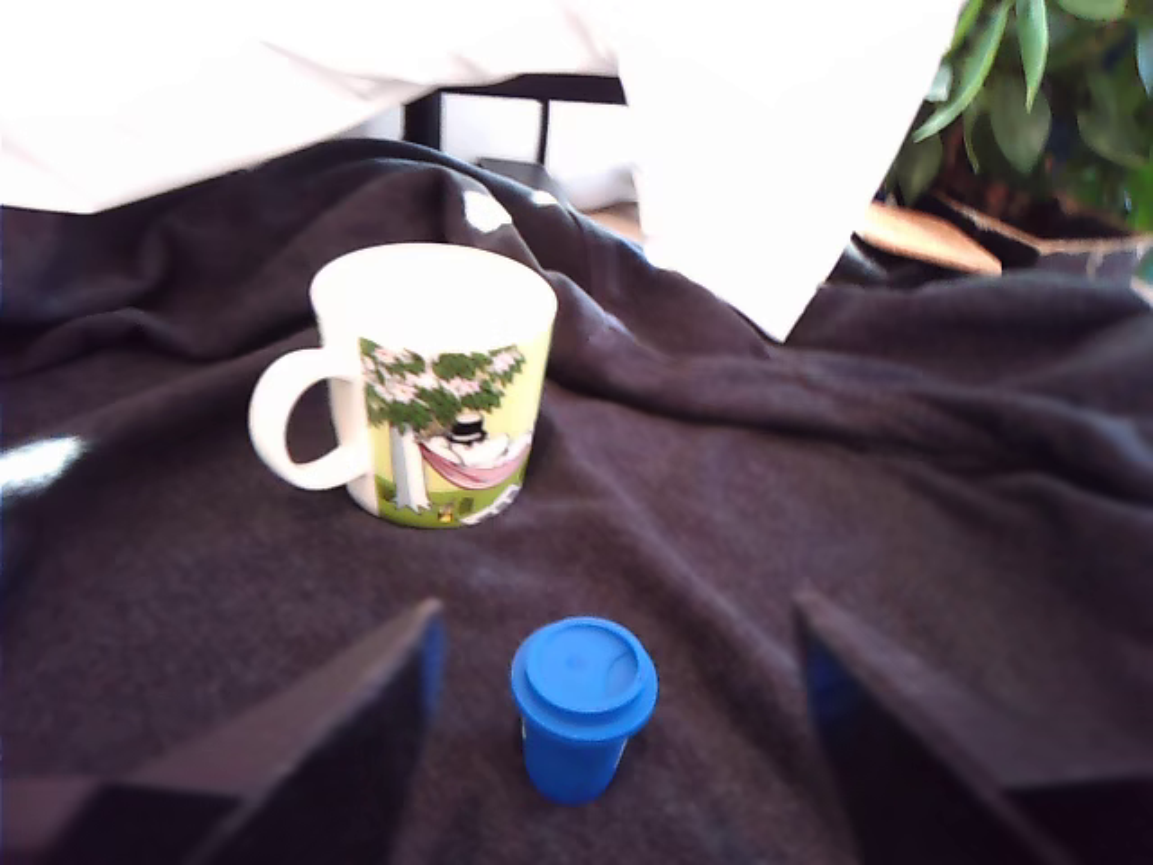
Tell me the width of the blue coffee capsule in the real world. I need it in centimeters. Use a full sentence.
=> The blue coffee capsule measures 3.4 cm across.
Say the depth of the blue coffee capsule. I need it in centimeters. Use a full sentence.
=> The blue coffee capsule sits 18.9 cm from the camera.
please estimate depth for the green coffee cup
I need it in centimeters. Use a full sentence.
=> From the viewpoint of this photo, the green coffee cup is 25.6 cm away.
